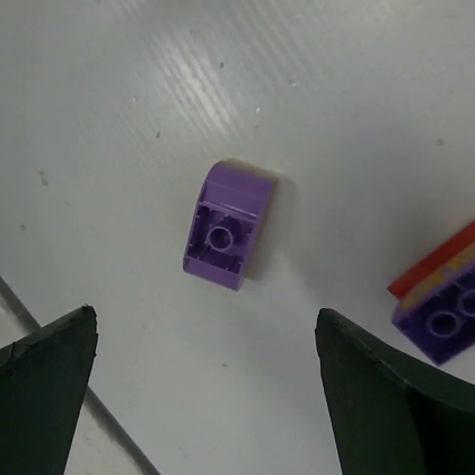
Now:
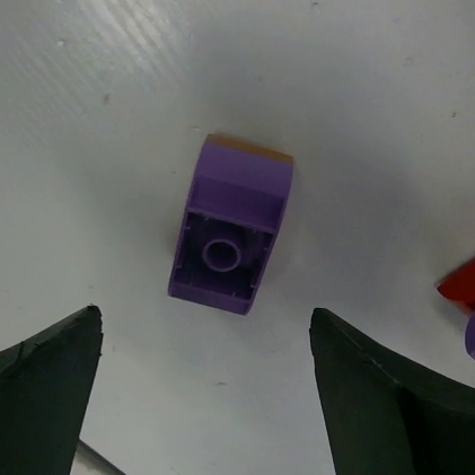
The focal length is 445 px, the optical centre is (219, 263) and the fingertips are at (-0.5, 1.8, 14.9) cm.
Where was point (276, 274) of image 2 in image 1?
[263, 262]
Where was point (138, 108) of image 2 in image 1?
[177, 142]
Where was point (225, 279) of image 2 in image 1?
[221, 256]
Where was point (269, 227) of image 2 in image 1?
[251, 219]
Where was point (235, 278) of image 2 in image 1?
[228, 256]
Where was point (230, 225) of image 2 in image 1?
[227, 217]
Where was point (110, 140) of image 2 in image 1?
[156, 162]
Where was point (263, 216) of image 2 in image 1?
[248, 210]
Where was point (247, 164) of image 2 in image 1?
[242, 177]
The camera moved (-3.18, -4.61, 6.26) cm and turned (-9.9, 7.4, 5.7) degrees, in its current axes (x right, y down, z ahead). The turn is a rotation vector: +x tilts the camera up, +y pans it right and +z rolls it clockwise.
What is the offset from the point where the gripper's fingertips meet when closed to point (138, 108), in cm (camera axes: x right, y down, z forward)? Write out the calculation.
Same point in image 1: (177, 142)
Lens distortion: small
Without the rotation = (177, 142) rotated by (9.9, -7.4, -5.7) degrees = (96, 59)
Disparity in y = 59 - 108 = -49 px
Pixels from centre = 59 - 263 = -204 px
Depth = (focal length * move down - pixels from centre * move ahead) / disparity = (445 * (-4.61) - (-204) * 6.26) / (-49) = (-2051.45 - (-1277.04)) / (-49) = -774.41 / (-49) = 15.8 cm
Right of the camera = (x - centre x) * depth / focal length = (138 - 219) * 15.8 / 445 = -2.9 cm
Down from the camera = (y - centre y) * depth / focal length = (108 - 263) * 15.8 / 445 = -5.5 cm
From the fingertips = (right, down, depth) - fingertips = (-2.9, -5.5, 15.8) - (-0.5, 1.8, 14.9) = (-2.4, -7.3, 0.9) cm
Between the fingers? no
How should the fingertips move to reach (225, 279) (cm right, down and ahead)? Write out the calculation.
Same point in image 1: (221, 256)
Lens distortion: small
Without the rotation = (221, 256) rotated by (9.9, -7.4, -5.7) degrees = (158, 180)
Disparity in y = 180 - 279 = -99 px
Pixels from centre = 180 - 263 = -83 px
Depth = (focal length * move down - pixels from centre * move ahead) / disparity = (445 * (-4.61) - (-83) * 6.26) / (-99) = (-2051.45 - (-519.58)) / (-99) = -1531.87 / (-99) = 15.5 cm
Right of the camera = (x - centre x) * depth / focal length = (225 - 219) * 15.5 / 445 = 0.2 cm
Down from the camera = (y - centre y) * depth / focal length = (279 - 263) * 15.5 / 445 = 0.6 cm
From the fingertips = (right, down, depth) - fingertips = (0.2, 0.6, 15.5) - (-0.5, 1.8, 14.9) = (0.7, -1.2, 0.6) cm
Between the fingers? maybe
